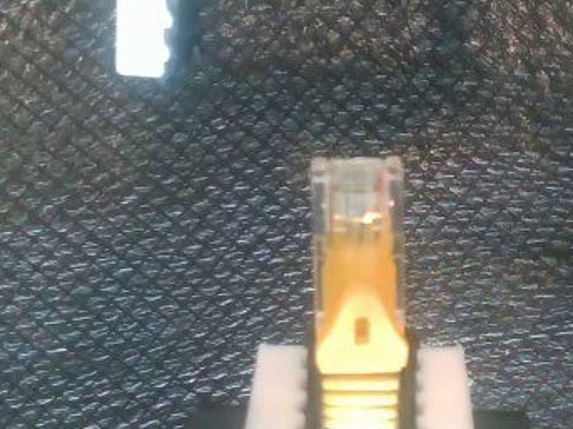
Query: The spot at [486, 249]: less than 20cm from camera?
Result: No
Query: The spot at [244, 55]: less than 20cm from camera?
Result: No
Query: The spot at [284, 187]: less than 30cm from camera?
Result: No
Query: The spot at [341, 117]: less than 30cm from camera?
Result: No
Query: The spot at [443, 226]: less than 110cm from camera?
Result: Yes
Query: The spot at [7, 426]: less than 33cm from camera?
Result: No
